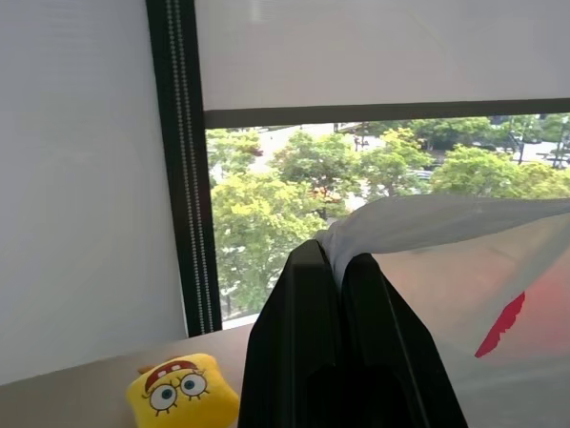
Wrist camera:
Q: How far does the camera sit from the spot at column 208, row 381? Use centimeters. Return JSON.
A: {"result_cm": 25.6}
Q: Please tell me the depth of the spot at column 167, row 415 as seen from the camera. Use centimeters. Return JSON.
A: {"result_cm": 23.7}
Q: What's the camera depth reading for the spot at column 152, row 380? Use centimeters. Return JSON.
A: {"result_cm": 25.5}
